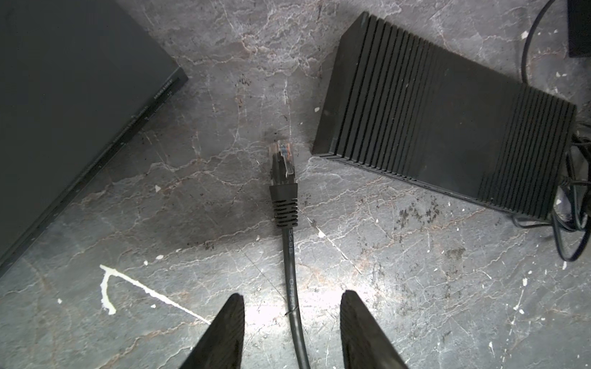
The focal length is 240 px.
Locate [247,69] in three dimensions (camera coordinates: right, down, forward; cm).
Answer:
(-2.6, -5.9, 13.0)

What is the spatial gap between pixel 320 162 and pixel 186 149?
0.246ft

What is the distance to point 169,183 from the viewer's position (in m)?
0.128

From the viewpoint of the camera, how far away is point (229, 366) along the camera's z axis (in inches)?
2.98

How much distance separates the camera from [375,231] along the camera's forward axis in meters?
0.154

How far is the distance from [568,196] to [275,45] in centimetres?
23.0

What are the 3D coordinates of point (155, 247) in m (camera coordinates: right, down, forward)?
(-0.075, 0.031, 0.130)

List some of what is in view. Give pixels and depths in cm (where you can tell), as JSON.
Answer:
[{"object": "grey marbled floor", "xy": [397, 284], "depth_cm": 16.0}, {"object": "ribbed boot", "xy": [285, 206], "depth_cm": 12.9}, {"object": "black Ethernet cable", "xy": [294, 284]}, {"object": "flat black switch box", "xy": [42, 117], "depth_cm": 9.4}]

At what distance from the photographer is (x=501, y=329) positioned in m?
0.180

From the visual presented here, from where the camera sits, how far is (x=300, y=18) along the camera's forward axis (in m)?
0.132

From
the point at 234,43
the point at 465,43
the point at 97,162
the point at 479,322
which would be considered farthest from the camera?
the point at 479,322

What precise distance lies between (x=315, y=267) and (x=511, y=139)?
0.425ft

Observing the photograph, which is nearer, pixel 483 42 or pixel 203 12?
pixel 203 12

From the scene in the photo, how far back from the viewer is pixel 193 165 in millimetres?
129

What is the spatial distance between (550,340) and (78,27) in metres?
0.338

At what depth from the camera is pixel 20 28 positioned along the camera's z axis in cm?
8.9

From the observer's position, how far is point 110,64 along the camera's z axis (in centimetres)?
9.6

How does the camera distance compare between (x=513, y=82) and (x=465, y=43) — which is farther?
(x=465, y=43)
